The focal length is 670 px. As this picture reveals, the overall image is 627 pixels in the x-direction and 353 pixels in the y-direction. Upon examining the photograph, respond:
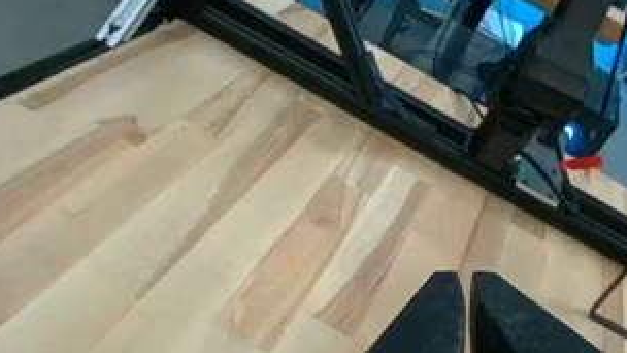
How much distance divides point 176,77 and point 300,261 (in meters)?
0.245

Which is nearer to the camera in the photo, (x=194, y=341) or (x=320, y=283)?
(x=194, y=341)

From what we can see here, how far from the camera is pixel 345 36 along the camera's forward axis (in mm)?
694

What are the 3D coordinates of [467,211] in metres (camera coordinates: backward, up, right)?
(-0.657, -0.035, 0.154)

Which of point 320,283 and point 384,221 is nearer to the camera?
point 320,283

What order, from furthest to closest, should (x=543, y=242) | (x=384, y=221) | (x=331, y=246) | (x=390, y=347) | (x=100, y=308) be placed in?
(x=543, y=242), (x=384, y=221), (x=331, y=246), (x=100, y=308), (x=390, y=347)

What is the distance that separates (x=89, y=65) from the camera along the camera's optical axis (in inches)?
24.84

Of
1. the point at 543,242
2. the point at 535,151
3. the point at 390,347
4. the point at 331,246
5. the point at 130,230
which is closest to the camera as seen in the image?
the point at 390,347

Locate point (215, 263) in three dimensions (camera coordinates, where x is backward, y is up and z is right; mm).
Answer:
(-490, -62, -67)

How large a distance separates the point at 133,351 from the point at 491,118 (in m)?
0.436

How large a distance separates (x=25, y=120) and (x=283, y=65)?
283 millimetres

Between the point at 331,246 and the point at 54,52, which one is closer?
the point at 331,246

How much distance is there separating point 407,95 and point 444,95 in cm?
8.3

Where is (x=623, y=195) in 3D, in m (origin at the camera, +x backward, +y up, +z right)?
(-0.797, -0.023, 0.391)

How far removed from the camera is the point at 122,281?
1.476ft

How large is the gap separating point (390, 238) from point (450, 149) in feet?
0.565

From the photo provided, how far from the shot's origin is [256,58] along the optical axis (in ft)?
2.458

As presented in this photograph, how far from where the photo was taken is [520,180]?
703mm

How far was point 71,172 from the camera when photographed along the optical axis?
20.23 inches

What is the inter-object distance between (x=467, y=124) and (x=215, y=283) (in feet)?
1.382

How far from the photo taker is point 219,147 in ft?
1.968

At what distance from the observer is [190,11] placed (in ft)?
2.470

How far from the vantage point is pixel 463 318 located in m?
0.084
